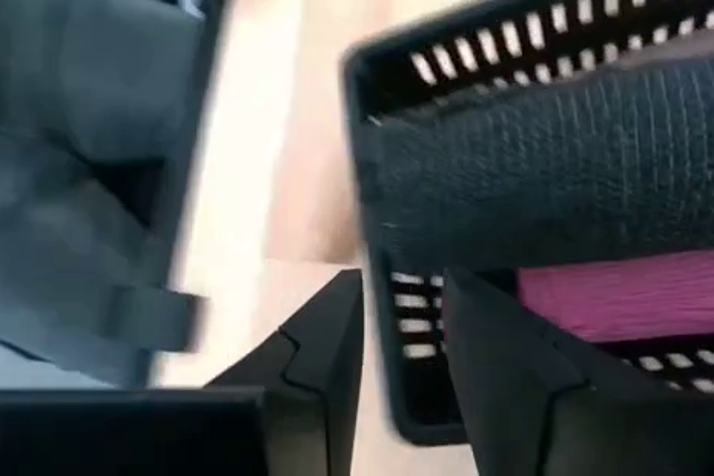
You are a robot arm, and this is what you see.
<question>Bucketing x into two bins where bin 0 is the left half, which does the black tube near (627, 154) fall in, column 0 or column 1?
A. column 1
B. column 0</question>
<answer>A</answer>
<question>If this photo were flipped vertically, would the black tube near (627, 154) appear on the left or right side of the gripper?
A. left
B. right</question>
<answer>B</answer>
<question>Pushing the pink-red tube near (688, 300) rightward: does that bring it nearer the image centre?
A. yes
B. no</question>
<answer>B</answer>
